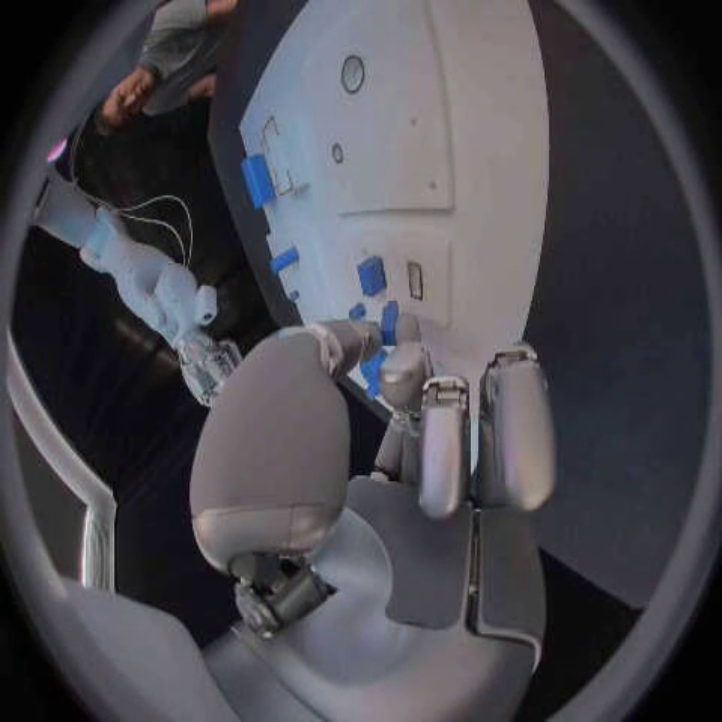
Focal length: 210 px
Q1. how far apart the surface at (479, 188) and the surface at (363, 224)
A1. 9.8 cm

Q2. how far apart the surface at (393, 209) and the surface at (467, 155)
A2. 6.1 cm

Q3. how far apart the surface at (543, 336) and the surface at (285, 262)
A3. 27.9 cm

